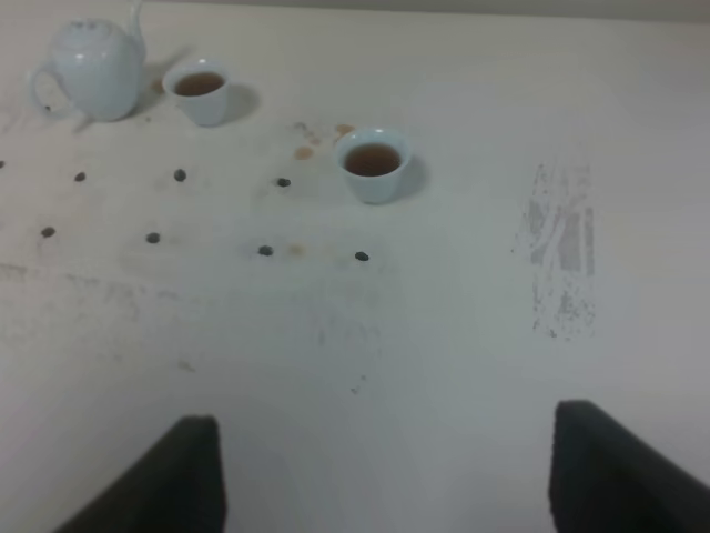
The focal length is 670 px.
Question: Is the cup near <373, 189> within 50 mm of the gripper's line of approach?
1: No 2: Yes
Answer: 1

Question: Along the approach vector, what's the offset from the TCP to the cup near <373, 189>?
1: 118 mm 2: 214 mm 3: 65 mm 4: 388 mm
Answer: 4

